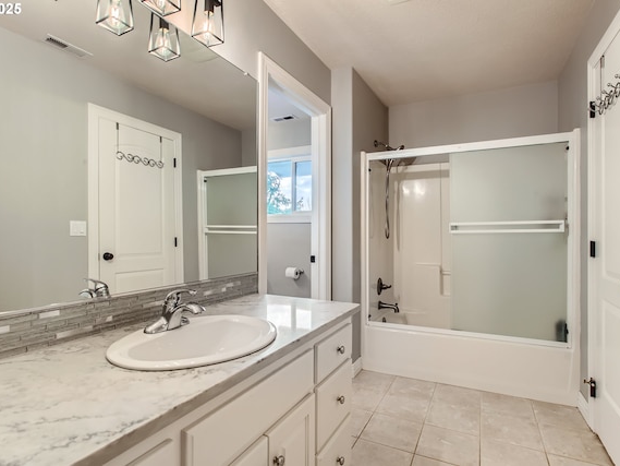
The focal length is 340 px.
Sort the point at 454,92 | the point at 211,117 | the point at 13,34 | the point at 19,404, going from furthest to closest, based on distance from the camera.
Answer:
the point at 454,92
the point at 211,117
the point at 13,34
the point at 19,404

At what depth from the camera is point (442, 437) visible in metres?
1.83

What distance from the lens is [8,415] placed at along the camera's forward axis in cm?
61

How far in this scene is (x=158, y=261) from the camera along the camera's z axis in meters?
1.35

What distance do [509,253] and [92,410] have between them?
2588 millimetres

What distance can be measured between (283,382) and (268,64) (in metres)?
1.67

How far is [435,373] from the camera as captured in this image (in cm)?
251

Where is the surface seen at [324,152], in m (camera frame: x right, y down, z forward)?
(0.11, -0.62, 2.57)

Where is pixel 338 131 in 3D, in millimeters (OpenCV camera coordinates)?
(227, -796, 2635)

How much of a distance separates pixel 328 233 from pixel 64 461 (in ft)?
7.19

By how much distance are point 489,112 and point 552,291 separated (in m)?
1.74

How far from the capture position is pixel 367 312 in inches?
110

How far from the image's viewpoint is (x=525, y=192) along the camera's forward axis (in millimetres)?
2368

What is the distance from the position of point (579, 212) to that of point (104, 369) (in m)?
2.58

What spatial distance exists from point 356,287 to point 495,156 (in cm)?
144

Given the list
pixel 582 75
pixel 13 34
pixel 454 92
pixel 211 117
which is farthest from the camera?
pixel 454 92

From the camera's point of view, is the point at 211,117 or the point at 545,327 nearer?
the point at 211,117

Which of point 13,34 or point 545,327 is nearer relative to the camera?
point 13,34

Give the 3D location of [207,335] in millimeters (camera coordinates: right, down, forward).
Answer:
(-361, 363, 1205)

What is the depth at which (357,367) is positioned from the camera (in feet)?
8.85

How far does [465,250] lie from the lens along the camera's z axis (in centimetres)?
257

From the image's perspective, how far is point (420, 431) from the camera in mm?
1893

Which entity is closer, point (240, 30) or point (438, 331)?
point (240, 30)
